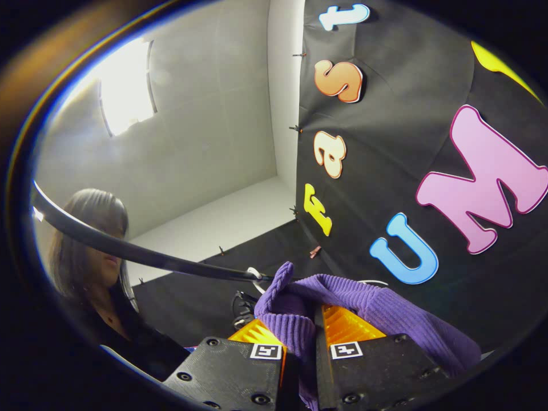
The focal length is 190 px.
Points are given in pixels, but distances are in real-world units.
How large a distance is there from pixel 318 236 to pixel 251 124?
62.39 inches

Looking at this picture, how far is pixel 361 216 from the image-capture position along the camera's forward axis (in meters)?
0.678

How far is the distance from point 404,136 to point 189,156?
79.59 inches

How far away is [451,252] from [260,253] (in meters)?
1.263

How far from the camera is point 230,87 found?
4.829 ft

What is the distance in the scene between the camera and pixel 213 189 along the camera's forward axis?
2.342m

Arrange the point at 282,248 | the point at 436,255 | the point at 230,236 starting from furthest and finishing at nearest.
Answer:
1. the point at 230,236
2. the point at 282,248
3. the point at 436,255

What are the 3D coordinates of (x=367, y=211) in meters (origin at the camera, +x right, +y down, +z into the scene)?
(0.357, 0.025, 0.630)

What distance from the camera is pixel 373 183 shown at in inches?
21.75

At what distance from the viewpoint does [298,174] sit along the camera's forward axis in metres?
1.141

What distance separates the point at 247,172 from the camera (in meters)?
2.390

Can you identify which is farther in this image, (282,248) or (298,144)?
(282,248)

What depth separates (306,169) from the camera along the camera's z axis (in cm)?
101.0

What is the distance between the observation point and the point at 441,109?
8.34 inches

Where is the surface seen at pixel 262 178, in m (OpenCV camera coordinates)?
(-0.172, -0.424, 2.561)

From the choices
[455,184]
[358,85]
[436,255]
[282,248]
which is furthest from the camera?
[282,248]

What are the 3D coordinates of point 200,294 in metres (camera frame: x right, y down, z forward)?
(-0.615, 0.781, 1.204)

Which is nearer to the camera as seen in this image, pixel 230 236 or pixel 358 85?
pixel 358 85

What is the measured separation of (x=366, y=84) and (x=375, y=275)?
0.884 m

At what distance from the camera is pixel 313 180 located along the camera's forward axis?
984mm

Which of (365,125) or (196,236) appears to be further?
(196,236)

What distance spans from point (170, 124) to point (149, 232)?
1723 mm

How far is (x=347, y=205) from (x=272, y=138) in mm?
1719
